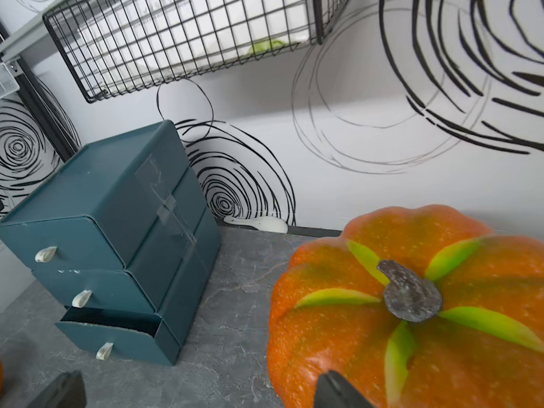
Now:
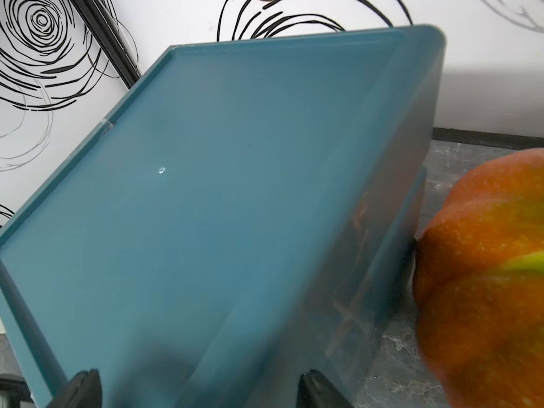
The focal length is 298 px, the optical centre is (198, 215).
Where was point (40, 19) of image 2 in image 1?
[16, 146]
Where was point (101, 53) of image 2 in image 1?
hidden
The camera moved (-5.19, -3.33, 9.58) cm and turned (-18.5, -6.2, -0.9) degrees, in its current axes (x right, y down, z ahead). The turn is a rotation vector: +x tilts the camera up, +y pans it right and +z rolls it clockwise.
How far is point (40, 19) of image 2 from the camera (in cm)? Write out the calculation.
In image 1: (16, 146)
Lens distortion: small, but non-square pixels can throw off triangulation
Depth by eye ≈ 58.5 cm
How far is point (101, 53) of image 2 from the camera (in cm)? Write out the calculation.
In image 1: hidden, so can't triangulate
Depth by eye ≈ 68.2 cm
